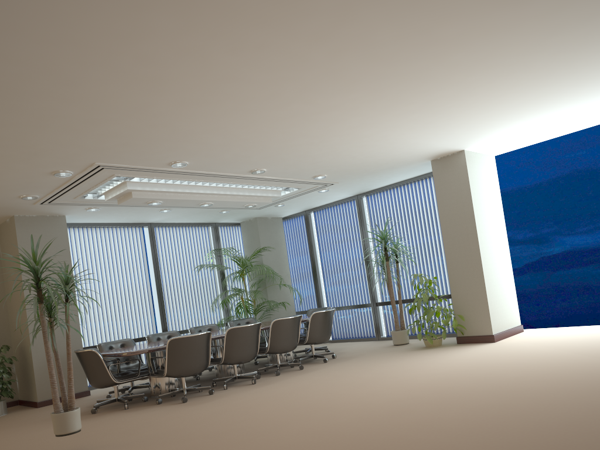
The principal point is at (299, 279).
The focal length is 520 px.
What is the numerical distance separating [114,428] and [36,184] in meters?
3.30

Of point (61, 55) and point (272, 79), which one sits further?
point (272, 79)

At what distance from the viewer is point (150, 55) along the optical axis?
377 centimetres

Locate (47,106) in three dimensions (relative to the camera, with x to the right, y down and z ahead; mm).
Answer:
(-2138, -1471, 4379)

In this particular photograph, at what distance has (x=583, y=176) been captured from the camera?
3054 centimetres

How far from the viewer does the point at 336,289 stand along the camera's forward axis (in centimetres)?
1150

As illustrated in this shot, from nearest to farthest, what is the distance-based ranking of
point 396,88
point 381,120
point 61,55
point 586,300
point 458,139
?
point 61,55 < point 396,88 < point 381,120 < point 458,139 < point 586,300

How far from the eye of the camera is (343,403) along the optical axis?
5264mm

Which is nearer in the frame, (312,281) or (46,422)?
(46,422)

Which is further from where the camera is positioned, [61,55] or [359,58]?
[359,58]

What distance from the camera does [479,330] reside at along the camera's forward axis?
321 inches

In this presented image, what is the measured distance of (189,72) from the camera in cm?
413

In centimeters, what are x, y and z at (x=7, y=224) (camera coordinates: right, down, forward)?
(-475, -91, 839)

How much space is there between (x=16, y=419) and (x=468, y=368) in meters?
6.16

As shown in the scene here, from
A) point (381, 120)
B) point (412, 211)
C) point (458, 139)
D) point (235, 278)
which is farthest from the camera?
point (235, 278)

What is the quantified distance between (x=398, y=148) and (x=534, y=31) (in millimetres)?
3198

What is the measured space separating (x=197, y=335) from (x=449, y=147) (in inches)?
182

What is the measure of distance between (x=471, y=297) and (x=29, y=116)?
6.52m

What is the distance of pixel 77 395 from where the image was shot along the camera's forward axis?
8.45 meters

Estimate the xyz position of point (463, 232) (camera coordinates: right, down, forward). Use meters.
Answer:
(2.59, -0.75, 8.22)

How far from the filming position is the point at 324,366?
8.05 metres

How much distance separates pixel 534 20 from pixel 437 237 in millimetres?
5732

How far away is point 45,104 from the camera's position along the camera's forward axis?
171 inches
